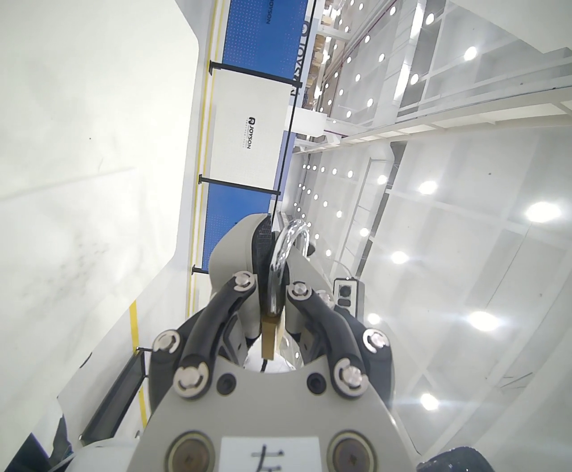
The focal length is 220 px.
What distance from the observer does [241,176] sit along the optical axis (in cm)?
318.1

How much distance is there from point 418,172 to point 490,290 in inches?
200.00

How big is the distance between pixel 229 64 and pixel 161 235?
3031 millimetres

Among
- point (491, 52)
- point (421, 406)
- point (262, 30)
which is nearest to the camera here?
point (262, 30)

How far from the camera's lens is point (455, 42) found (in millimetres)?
6257

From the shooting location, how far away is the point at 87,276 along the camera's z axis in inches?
11.58

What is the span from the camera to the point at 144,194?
1.371ft

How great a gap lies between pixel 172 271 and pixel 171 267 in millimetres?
75

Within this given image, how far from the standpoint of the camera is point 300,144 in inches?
492.15

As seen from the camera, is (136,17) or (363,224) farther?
(363,224)

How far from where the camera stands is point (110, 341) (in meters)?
1.560

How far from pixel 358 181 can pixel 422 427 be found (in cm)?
1026.5

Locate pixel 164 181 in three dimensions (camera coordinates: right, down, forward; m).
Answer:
(-0.269, -0.129, 0.496)

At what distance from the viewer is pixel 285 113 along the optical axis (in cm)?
288.1

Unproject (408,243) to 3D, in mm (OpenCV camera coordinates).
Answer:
(5365, 281, 8703)

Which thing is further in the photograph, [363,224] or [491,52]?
[363,224]

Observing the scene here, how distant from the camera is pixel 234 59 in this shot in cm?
261.0
